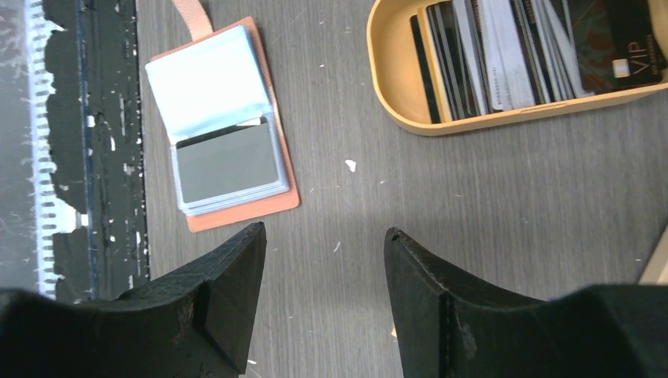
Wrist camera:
Taking depth into account, what's the distance between the point at [440, 278] and the point at [365, 126] (mm)? Format: JSON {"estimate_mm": 190}
quick q: the point at [145, 202] under 410mm from the cam? Format: JSON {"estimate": true}
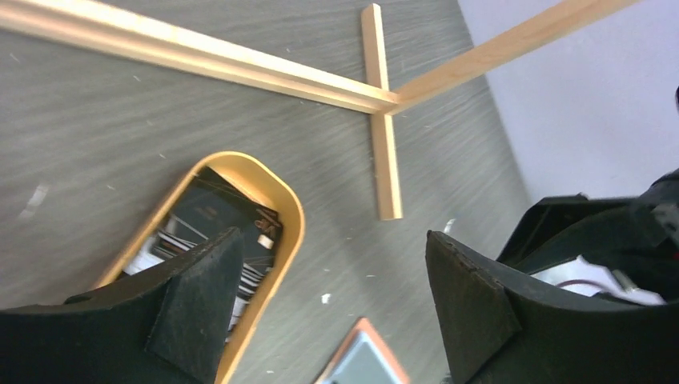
Taking depth into account, what's the distance between the point at [67, 173] and the point at [653, 38] (mm)? Format: JSON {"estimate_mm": 719}
quick q: the point at [67, 173] under 330mm from the cam? Format: JSON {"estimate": true}
